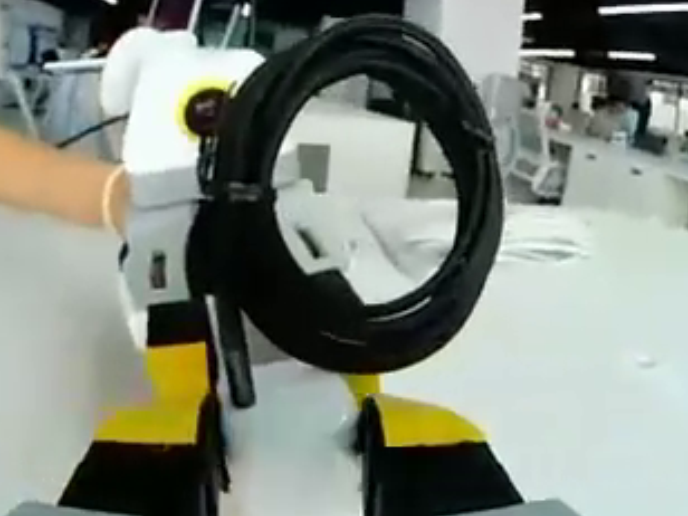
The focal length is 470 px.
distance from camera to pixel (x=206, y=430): 9.4 cm
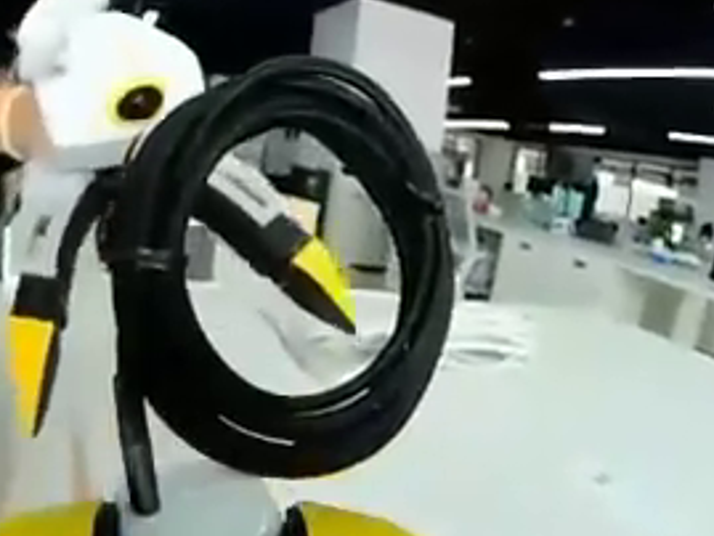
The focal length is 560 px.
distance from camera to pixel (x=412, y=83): 477.1 cm
